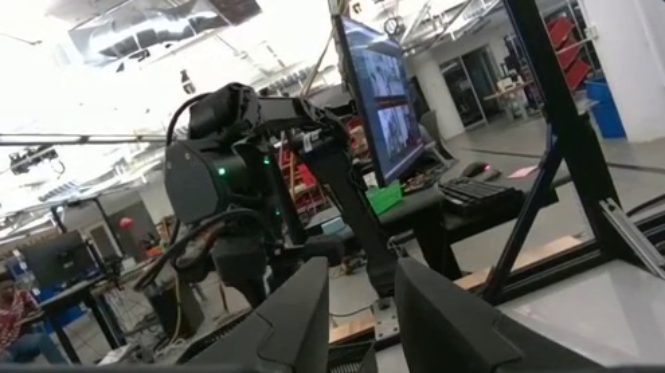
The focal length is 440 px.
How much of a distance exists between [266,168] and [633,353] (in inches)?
19.73

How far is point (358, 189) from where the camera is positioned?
2.398 feet

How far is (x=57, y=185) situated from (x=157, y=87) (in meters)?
1.54

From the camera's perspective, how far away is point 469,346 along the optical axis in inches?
2.55

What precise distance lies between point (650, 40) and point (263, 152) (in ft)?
13.43

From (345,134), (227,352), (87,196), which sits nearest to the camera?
(227,352)

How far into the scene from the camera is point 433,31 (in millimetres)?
4588

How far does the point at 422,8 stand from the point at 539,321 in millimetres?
4417

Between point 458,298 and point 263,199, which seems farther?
point 263,199

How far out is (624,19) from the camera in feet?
11.53

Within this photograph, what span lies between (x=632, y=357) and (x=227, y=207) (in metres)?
0.51

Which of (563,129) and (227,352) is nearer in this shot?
(227,352)

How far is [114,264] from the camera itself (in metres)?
4.23

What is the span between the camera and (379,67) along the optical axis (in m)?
1.15

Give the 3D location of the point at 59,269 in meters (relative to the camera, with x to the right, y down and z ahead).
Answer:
(-2.493, 0.754, 3.864)

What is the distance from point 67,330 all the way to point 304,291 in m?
4.60

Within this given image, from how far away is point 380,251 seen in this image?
2.483 feet

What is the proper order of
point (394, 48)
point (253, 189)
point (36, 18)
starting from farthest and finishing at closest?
point (36, 18), point (394, 48), point (253, 189)

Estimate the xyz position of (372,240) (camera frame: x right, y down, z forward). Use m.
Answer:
(0.069, 0.094, 0.752)

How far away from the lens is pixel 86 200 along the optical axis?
14.845 ft

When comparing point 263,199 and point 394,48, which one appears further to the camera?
point 394,48

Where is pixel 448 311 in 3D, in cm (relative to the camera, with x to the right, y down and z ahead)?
(2.0, 2.2, 7.4)

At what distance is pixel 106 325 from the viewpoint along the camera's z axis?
3898 millimetres
